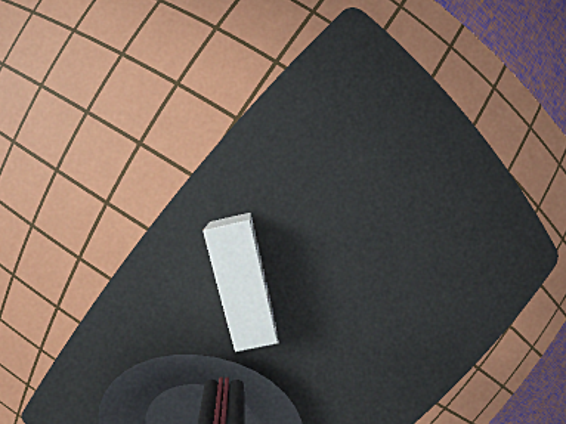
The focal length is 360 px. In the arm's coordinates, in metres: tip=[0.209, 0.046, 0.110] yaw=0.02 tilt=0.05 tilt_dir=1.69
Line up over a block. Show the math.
Block: at (241, 281)
Spot straight below the gripper: (234, 310)
Offset right in the picture ~ 0.005 m
Offset up in the picture ~ 0.019 m
Picture right, in the arm's axes = (cos(yaw), sin(yaw)) = (cos(0.02), sin(0.02)) = (1.000, 0.020)
Picture up, in the arm's axes = (-sin(yaw), cos(yaw)) = (-0.020, 1.000)
Move = offset right * picture right + offset up * picture up = 0.005 * (1.000, 0.020) + 0.019 * (-0.020, 1.000) = (0.005, 0.019) m
Goal = tip + move = (0.209, 0.046) + (0.005, 0.019) = (0.214, 0.065) m
Distance to move = sqrt(0.005**2 + 0.019**2) = 0.01965 m
Lined up before moving (within 0.02 m)? 0.01965 < 0.02, so yes
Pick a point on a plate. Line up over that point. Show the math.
Plate: at (167, 421)
Spot straight below the gripper: (234, 310)
Offset right in the picture ~ -0.062 m
Offset up in the picture ~ -0.122 m
Picture right, in the arm's axes = (cos(yaw), sin(yaw)) = (cos(0.02), sin(0.02)) = (1.000, 0.020)
Picture up, in the arm's axes = (-sin(yaw), cos(yaw)) = (-0.020, 1.000)
Move = offset right * picture right + offset up * picture up = -0.062 * (1.000, 0.020) + (-0.122) * (-0.020, 1.000) = (-0.060, -0.123) m
Goal = tip + move = (0.209, 0.046) + (-0.060, -0.123) = (0.149, -0.077) m
Distance to move = sqrt((-0.060)**2 + (-0.123)**2) = 0.137 m
Lined up before moving (within 0.02 m)? 0.137 >= 0.02, so no
